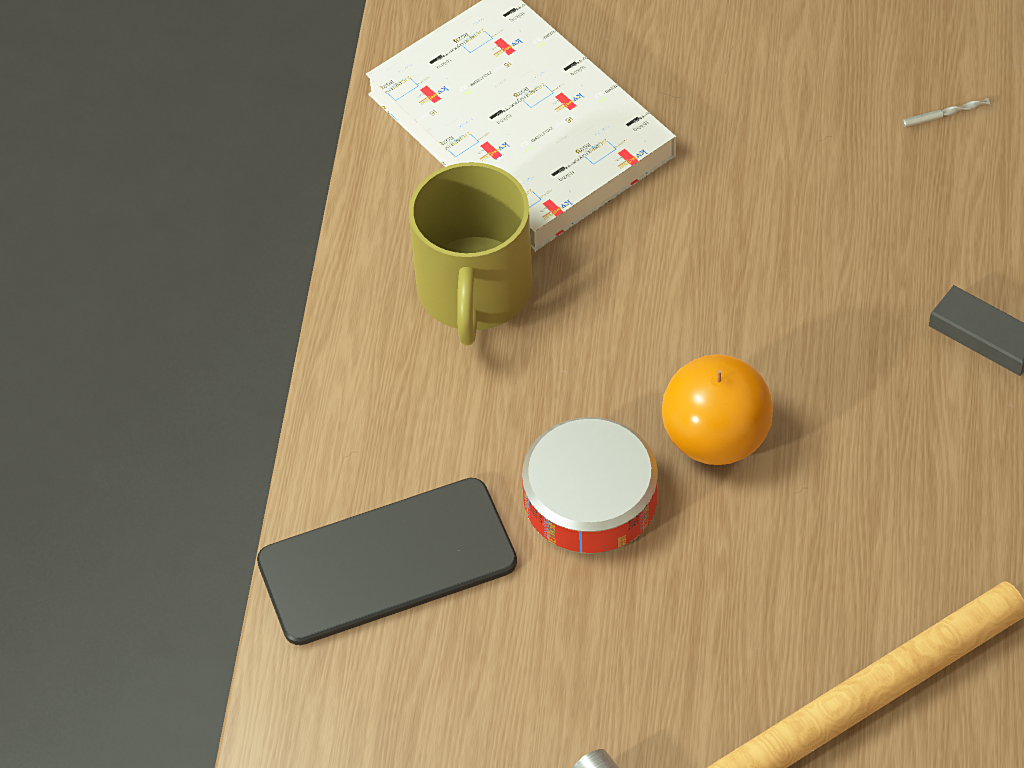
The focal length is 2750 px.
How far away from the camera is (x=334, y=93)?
2.927 m

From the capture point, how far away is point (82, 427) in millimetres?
2694

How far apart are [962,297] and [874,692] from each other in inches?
12.02

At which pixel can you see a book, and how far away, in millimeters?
(523, 112), 1902 millimeters

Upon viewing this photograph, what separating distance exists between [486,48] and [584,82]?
3.01 inches

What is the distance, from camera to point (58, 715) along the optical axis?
251.4 centimetres

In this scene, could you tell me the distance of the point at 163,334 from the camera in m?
2.755

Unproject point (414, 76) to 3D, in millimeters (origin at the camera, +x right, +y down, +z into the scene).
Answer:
(-68, -215, 1924)

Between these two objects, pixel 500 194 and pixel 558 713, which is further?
pixel 500 194

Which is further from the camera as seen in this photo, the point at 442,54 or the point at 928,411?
the point at 442,54

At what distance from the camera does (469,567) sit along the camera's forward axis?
171.2 centimetres

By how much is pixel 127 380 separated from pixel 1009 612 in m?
1.268

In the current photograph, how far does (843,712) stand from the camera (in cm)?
162.9

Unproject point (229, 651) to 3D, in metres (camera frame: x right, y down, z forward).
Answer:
(-0.262, 0.248, 2.546)

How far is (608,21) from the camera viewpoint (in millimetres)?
1976

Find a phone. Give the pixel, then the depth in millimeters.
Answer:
[386,561], 1717 millimeters

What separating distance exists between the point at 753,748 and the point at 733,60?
55.7 cm

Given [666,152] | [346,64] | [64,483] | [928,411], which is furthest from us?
[346,64]

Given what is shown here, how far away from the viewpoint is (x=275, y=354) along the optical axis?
273.6cm
